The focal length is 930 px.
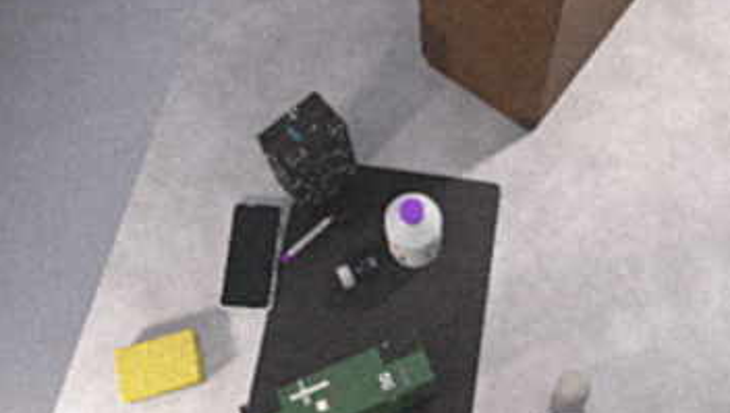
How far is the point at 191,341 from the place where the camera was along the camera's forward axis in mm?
1207

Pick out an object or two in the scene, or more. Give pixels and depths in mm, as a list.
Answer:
- bottle (413,229): 1138 mm
- box (339,401): 1039 mm

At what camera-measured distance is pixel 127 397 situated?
119.3cm

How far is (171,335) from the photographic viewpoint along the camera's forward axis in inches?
47.71

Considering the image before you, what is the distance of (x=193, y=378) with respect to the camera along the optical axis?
3.913 ft

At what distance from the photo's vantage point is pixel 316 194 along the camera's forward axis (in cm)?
124.2

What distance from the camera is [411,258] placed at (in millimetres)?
1205
